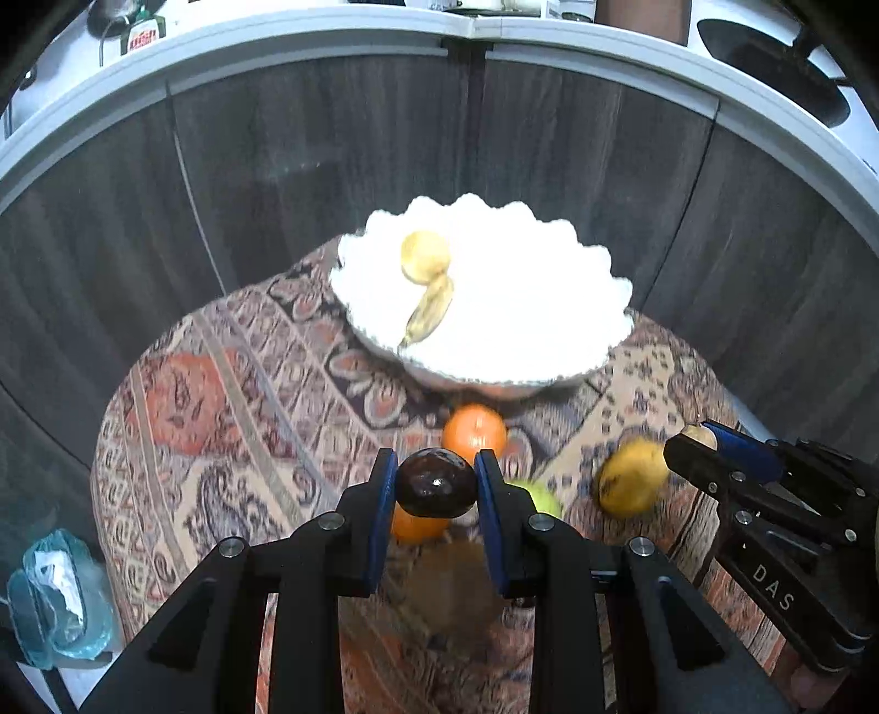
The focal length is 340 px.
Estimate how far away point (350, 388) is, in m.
0.28
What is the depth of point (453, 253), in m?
0.39
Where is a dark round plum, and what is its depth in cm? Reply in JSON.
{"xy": [434, 481], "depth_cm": 10.6}
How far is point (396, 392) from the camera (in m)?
0.28
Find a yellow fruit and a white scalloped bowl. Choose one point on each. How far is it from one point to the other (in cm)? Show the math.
Yellow fruit: at (426, 256), depth: about 32.9 cm
White scalloped bowl: at (523, 276), depth: about 37.7 cm
Gap across the image: about 11.3 cm
Depth gap = 37.7 - 32.9 = 4.8 cm
Straight-line distance = sqrt(gap across the image^2 + depth gap^2) = sqrt(11.3^2 + 4.8^2) = 12.3 cm
